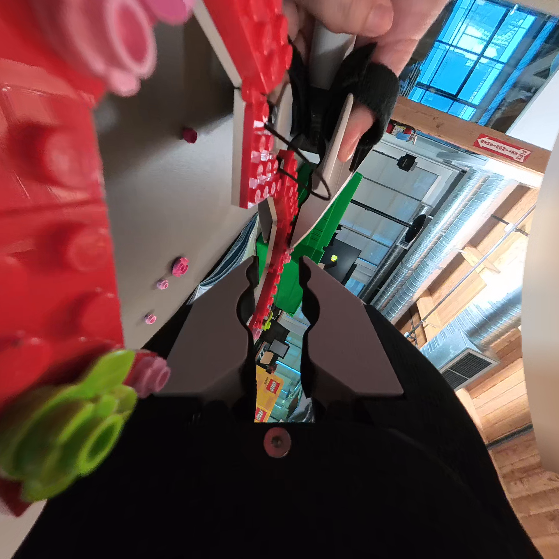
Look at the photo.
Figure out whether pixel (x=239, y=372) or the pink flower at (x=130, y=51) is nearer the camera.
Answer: pink flower at (x=130, y=51)
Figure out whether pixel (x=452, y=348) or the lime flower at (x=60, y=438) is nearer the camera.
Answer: lime flower at (x=60, y=438)
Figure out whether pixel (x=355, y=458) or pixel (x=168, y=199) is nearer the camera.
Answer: pixel (x=355, y=458)
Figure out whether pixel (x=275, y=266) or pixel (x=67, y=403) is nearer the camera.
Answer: pixel (x=67, y=403)
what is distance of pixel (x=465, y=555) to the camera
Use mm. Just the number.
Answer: 37
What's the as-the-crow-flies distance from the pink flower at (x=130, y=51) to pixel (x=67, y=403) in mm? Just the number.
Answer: 44
